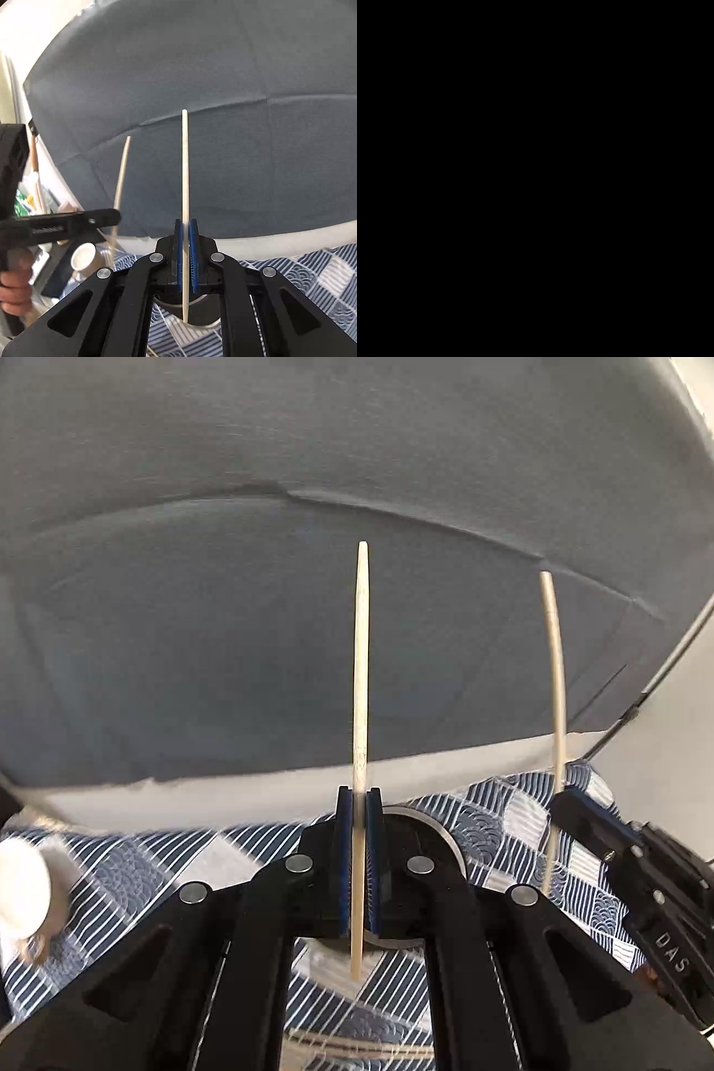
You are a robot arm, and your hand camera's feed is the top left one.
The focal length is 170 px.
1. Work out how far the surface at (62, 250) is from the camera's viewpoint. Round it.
It's 0.45 meters away.
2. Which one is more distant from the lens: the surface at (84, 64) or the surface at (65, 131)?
That would be the surface at (65, 131).
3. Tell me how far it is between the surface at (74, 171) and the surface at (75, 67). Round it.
Around 0.29 meters.
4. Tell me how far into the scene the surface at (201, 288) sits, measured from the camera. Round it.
0.07 meters.
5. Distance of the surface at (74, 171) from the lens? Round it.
0.42 meters.
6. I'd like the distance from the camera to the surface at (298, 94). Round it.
0.17 meters.
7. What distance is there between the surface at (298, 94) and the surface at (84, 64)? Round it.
Estimated: 0.37 meters.
